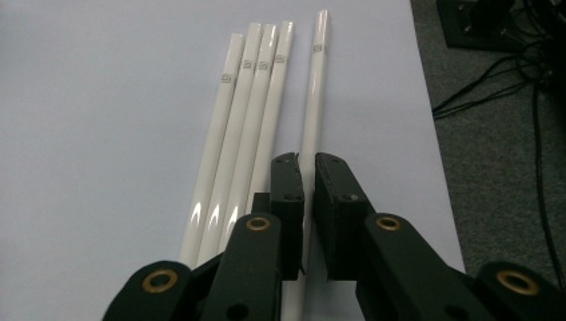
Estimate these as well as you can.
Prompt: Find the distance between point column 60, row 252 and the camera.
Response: Approx. 102 millimetres

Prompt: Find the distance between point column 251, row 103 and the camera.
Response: Approx. 129 millimetres

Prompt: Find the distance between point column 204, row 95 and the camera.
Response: Approx. 138 millimetres

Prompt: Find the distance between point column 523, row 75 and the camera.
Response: Approx. 1070 millimetres

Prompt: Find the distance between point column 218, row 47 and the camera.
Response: Approx. 154 millimetres

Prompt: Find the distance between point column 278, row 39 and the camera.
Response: Approx. 150 millimetres

